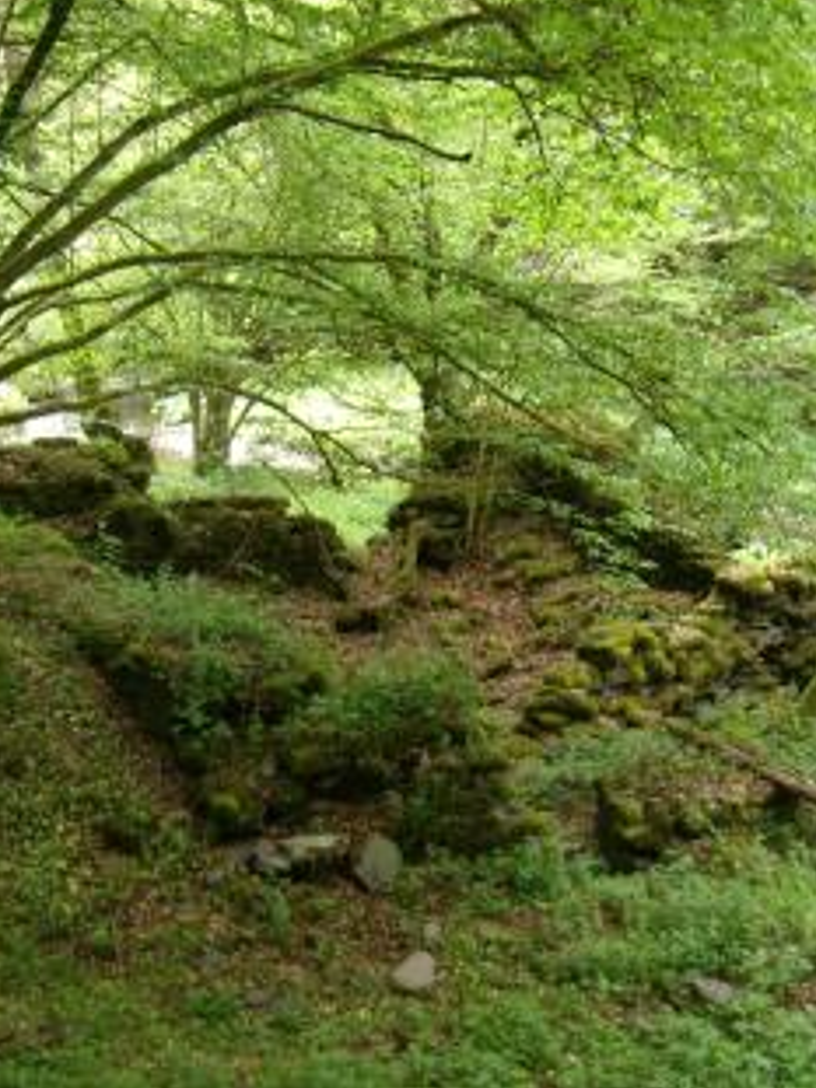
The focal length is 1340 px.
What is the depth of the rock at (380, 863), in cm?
715.2
